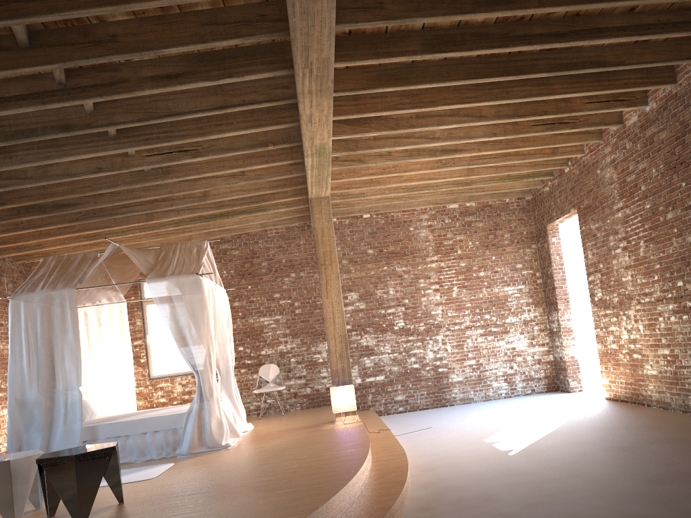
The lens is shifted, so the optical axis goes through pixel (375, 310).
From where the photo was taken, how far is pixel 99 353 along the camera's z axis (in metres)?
8.78

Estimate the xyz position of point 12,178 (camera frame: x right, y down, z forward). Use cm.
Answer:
(-394, -143, 645)

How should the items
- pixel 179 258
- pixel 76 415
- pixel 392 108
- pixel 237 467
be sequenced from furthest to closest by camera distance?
pixel 179 258 → pixel 76 415 → pixel 392 108 → pixel 237 467

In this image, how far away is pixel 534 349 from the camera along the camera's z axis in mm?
11063

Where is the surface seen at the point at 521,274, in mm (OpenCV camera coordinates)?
(2733, -667, 11142)

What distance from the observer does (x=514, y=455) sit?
602cm

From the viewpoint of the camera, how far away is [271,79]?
557 centimetres

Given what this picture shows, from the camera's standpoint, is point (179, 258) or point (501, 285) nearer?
point (179, 258)

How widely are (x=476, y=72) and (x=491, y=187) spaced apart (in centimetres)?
493

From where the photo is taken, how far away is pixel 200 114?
554 centimetres

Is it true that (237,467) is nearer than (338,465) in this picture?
No

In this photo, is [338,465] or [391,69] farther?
[391,69]

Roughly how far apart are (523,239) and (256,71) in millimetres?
7319

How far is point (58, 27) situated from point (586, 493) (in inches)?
202

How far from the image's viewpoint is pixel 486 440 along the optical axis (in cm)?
706

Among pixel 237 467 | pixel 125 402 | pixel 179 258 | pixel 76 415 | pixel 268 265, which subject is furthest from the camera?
pixel 268 265

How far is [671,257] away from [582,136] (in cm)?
227

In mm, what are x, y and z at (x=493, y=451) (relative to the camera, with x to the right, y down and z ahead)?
(1270, 1506, 6349)

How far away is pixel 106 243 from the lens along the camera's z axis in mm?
9927

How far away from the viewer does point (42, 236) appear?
8.71 metres

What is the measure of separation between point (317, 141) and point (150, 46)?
6.70ft

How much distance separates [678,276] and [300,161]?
490cm

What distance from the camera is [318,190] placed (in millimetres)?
7922
